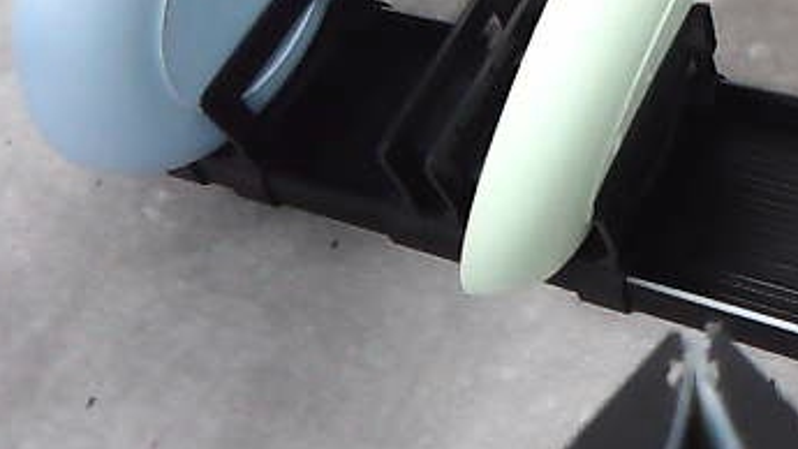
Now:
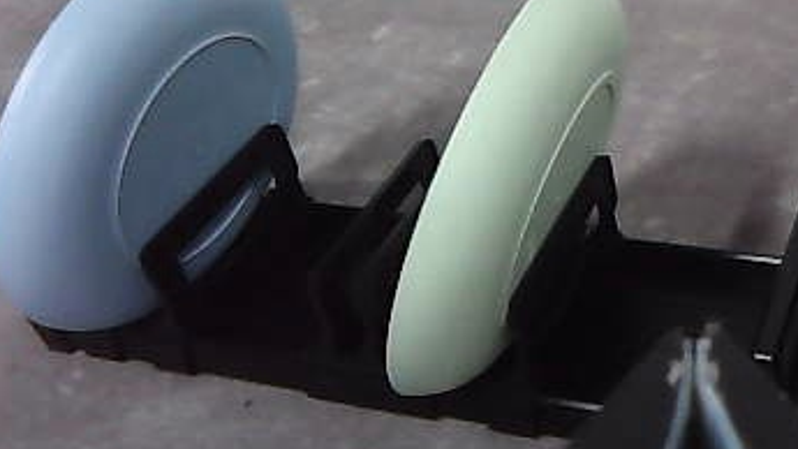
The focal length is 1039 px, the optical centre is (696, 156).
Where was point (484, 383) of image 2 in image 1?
[570, 267]
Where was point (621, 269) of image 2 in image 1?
[718, 120]
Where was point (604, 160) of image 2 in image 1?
[703, 8]
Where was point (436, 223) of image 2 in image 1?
[504, 180]
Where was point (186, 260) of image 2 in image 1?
[249, 95]
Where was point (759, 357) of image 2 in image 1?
out of view
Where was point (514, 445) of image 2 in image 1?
[606, 319]
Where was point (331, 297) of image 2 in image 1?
[405, 166]
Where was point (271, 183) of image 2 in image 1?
out of view
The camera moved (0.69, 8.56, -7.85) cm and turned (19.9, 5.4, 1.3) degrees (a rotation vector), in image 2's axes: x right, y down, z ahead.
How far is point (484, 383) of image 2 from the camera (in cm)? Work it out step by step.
Match in image 1: (570, 267)
Lens distortion: small
With the camera's turn undone = (570, 267) rotated by (-19.9, -5.4, -1.3) degrees = (456, 673)
Shift in y = 673 − 383 = 290 px
Pixels from centre = 673 − 156 = 517 px
Depth = (focal length × move down − pixels from centre × move ahead) / shift = (1039 × 8.56 − 517 × (-7.85)) / 290 = (8893.84 − (-4058.45)) / 290 = 12952.29 / 290 = 44.7 cm
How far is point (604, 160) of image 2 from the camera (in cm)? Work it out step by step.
Match in image 1: (703, 8)
Lens distortion: small
With the camera's turn undone = (703, 8) rotated by (-19.9, -5.4, -1.3) degrees = (604, 374)
Shift in y = 374 − 160 = 214 px
Pixels from centre = 374 − 156 = 218 px
Depth = (focal length × move down − pixels from centre × move ahead) / shift = (1039 × 8.56 − 218 × (-7.85)) / 214 = (8893.84 − (-1711.3)) / 214 = 10605.14 / 214 = 49.6 cm
